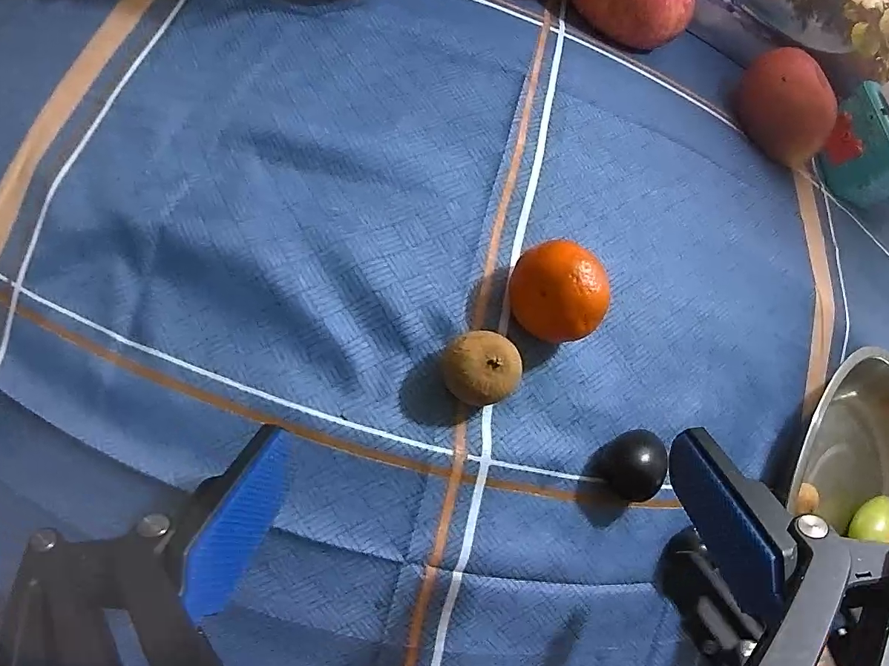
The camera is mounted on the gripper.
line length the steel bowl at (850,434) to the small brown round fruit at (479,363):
273mm
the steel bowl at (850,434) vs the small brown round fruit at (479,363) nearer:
the small brown round fruit
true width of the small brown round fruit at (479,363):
26mm
